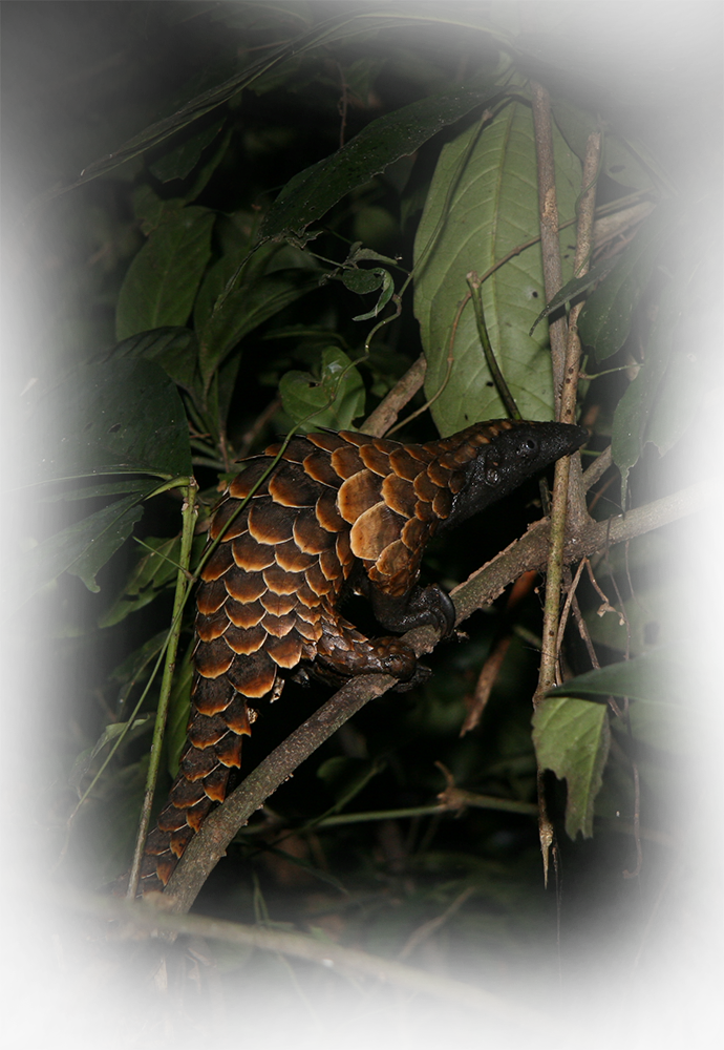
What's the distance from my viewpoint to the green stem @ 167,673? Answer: Its depth is about 24.4 inches.
